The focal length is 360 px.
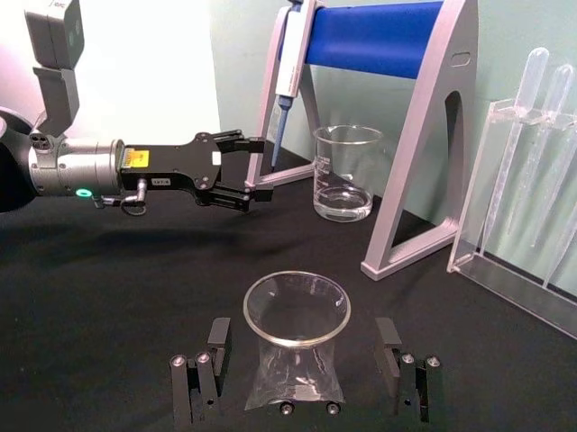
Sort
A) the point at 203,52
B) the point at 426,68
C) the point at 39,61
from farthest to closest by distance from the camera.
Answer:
the point at 203,52 → the point at 426,68 → the point at 39,61

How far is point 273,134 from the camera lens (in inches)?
32.66

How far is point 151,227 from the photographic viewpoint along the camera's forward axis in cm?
49.4

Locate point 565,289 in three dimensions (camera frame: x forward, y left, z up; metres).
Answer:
(0.368, -0.292, -0.077)

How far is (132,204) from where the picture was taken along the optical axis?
0.335 meters

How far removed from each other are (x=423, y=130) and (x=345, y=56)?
0.145 metres

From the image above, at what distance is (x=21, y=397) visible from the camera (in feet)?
0.885

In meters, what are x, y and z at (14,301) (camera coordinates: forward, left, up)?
(0.365, 0.282, -0.088)

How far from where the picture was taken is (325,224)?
497mm

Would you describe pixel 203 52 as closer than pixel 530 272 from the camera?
No

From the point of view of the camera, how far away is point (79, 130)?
0.944 metres

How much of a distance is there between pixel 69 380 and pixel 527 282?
1.433 feet

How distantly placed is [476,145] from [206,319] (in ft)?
1.157

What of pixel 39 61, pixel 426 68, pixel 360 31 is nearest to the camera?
pixel 39 61

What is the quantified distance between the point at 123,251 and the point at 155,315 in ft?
0.440

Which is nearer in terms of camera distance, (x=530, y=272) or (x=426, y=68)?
(x=426, y=68)

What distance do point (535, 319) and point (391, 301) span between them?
0.435ft

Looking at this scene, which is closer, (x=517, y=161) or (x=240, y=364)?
(x=240, y=364)

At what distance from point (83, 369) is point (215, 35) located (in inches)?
35.03

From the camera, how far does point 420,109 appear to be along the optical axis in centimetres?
32.8

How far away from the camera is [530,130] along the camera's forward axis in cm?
34.4

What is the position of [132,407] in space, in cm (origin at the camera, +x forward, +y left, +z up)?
(26.2, 11.4, -14.3)

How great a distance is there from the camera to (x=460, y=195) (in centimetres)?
42.4
